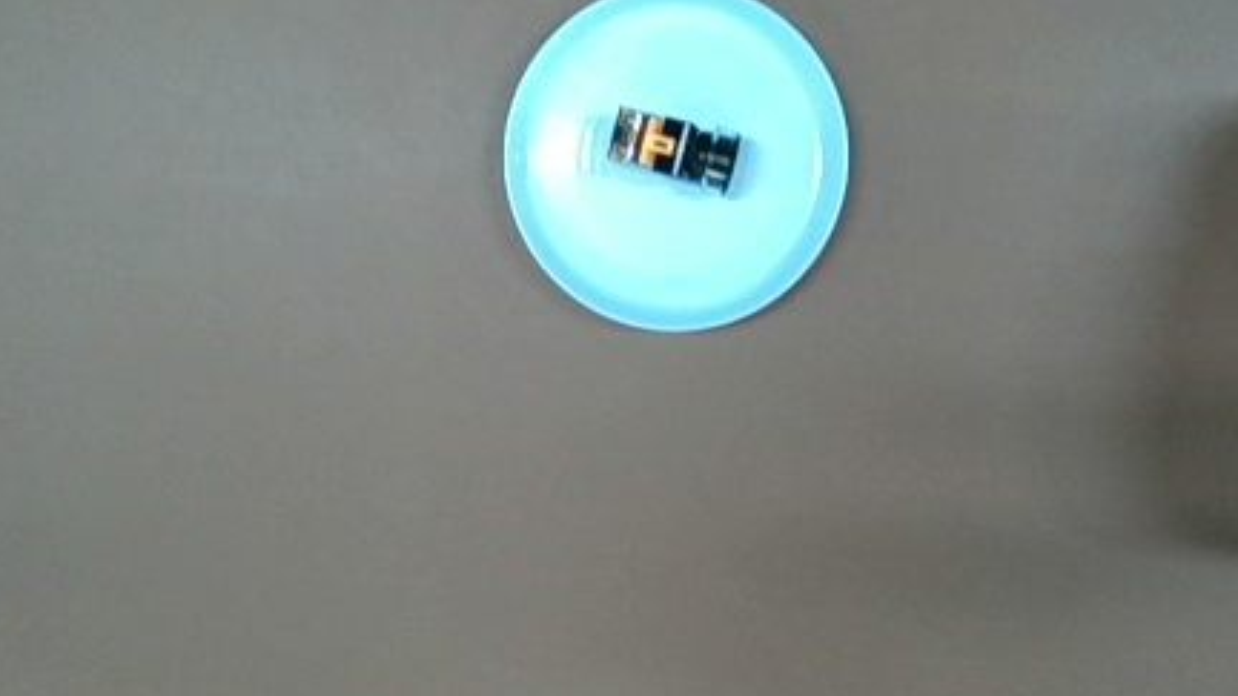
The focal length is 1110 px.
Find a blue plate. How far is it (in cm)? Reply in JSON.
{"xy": [660, 253], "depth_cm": 61.5}
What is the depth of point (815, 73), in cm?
59.1
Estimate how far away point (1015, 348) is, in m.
0.621
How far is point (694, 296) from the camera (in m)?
0.615
